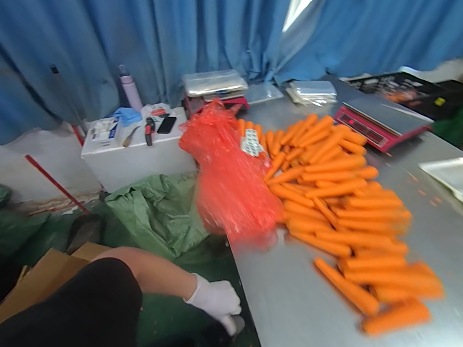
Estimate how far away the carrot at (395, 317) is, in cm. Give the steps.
Edges: (360, 326), (427, 308)
True size ≈ 16.2 cm
Apparent size = sqrt((427 - 360)^2 + (326 - 308)^2) = 69 px
Focal length ≈ 200 px
Distance from the camera = focal length * true size / apparent size = 200 * 16.2 / 69 = 47.0 cm
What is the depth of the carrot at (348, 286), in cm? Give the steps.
Edges: (317, 257), (375, 313)
True size ≈ 21.0 cm
Apparent size = sqrt((375 - 317)^2 + (313 - 257)^2) = 81 px
Distance from the camera = focal length * true size / apparent size = 200 * 21.0 / 81 = 51.9 cm
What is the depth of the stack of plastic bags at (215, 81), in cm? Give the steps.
Edges: (184, 87), (245, 80)
True size ≈ 34.8 cm
Apparent size = sqrt((245 - 184)^2 + (87 - 80)^2) = 61 px
Distance from the camera = focal length * true size / apparent size = 200 * 34.8 / 61 = 114.1 cm
